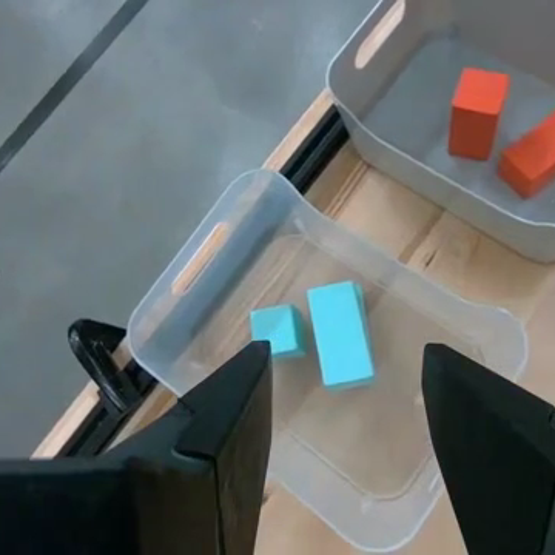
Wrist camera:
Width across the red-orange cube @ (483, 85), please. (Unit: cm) 2.9 cm
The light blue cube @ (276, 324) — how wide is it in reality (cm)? 3.3 cm
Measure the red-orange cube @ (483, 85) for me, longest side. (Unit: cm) 5.9 cm
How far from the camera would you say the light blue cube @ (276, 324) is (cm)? 31.9 cm
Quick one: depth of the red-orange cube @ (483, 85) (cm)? 30.7 cm
